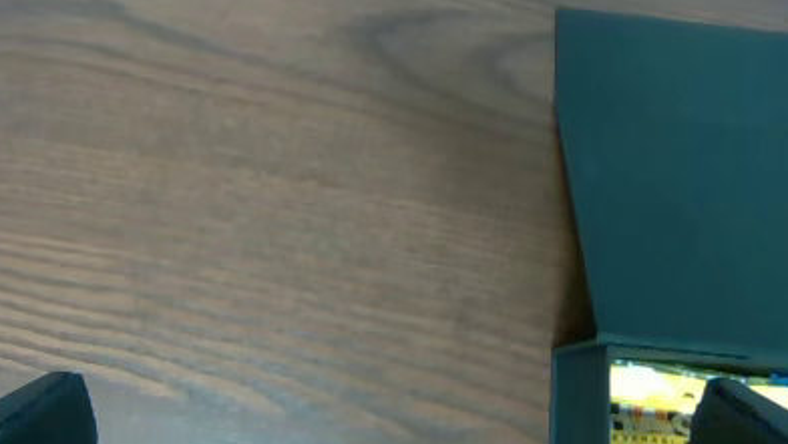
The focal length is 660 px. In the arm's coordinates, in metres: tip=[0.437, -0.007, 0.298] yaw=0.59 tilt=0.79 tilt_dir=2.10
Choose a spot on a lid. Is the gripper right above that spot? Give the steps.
Lid: at (754, 270)
Going straight down, the gripper lands at: (348, 406)
Gap right in the image: about 0.224 m
Gap up in the image: about 0.074 m
Image right, in the arm's axes = (cos(yaw), sin(yaw)) = (cos(0.59), sin(0.59)) = (0.831, 0.556)
Image up, in the arm's axes = (-sin(yaw), cos(yaw)) = (-0.556, 0.831)
Move = gap right * image right + gap up * image up = 0.224 * (0.831, 0.556) + 0.074 * (-0.556, 0.831) = (0.145, 0.186) m
Goal = tip + move = (0.437, -0.007) + (0.145, 0.186) = (0.582, 0.179) m
Length of the move = sqrt(0.145^2 + 0.186^2) = 0.236 m
Lined up (within 0.02 m)? 0.236 >= 0.02, so no
